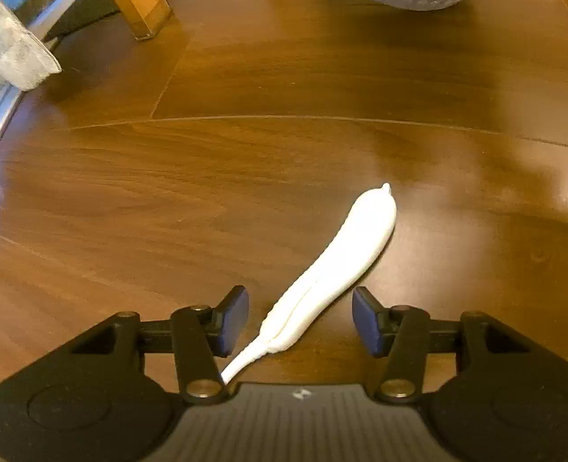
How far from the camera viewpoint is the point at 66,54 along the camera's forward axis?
1.372ft

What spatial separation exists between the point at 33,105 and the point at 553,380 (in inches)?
24.35

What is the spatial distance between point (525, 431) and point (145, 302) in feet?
0.730

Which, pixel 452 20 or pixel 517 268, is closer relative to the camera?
pixel 517 268

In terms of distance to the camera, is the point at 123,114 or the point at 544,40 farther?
the point at 123,114

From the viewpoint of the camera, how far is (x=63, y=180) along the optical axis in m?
0.289

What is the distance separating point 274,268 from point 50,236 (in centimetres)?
23.5

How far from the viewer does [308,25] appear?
0.262 m

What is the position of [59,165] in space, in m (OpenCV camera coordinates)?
(-0.247, -0.068, 0.300)

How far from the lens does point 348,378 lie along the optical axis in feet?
0.539

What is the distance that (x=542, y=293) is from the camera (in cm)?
14.5

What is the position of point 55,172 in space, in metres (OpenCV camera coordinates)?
(-0.252, -0.060, 0.298)

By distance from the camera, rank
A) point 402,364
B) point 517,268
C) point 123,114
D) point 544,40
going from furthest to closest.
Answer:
point 123,114
point 544,40
point 517,268
point 402,364

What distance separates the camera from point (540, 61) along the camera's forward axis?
187 mm

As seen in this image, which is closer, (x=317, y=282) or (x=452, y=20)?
(x=317, y=282)

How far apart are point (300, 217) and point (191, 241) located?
0.248 ft

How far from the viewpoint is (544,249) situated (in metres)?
0.152

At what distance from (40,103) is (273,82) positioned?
1.307ft

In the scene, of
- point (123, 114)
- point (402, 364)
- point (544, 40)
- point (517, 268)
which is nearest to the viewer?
point (402, 364)

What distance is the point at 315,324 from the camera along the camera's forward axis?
0.588ft

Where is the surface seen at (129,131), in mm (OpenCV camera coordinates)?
(-146, -91, 278)

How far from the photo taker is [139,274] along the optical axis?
0.222m

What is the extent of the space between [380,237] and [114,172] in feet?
0.754
